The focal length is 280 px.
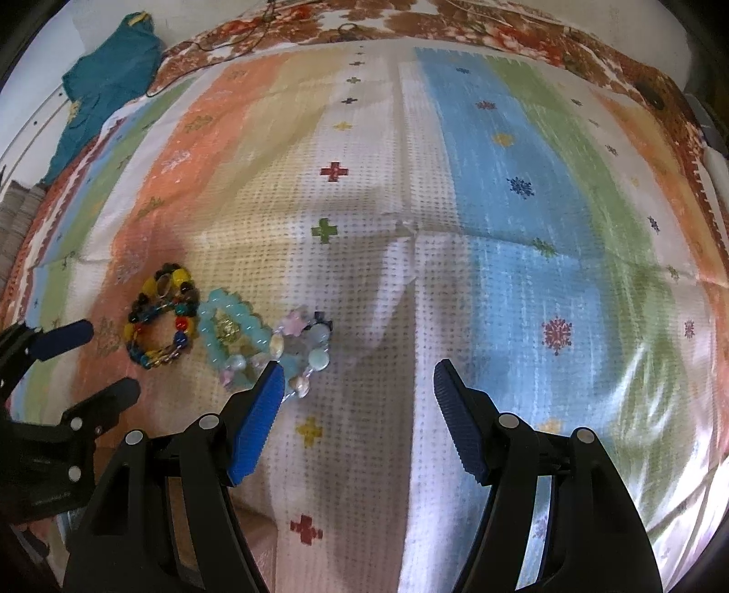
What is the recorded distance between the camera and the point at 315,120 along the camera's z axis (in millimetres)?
219

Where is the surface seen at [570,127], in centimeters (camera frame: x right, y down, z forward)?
(24.5, -20.3, 21.7)

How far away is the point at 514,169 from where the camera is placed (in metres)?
0.183

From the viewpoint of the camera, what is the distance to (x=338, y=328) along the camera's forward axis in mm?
147

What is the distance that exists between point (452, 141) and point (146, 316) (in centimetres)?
27.6

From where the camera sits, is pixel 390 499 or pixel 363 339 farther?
pixel 363 339

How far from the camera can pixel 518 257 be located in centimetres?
15.0

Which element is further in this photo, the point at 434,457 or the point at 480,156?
the point at 480,156

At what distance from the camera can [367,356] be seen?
0.140 metres

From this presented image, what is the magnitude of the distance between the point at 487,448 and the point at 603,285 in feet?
0.526

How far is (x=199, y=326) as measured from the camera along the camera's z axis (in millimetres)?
154

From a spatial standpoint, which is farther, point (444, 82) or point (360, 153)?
point (444, 82)

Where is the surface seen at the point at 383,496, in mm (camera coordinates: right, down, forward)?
(9, 94, 109)

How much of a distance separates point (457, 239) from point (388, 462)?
0.124 m

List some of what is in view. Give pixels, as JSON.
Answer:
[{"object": "multicoloured bracelet", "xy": [162, 319]}, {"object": "pastel charm bracelet", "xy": [301, 356]}]

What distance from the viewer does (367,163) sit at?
0.188 m

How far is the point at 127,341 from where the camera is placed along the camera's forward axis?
0.510 ft

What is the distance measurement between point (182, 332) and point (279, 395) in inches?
3.55
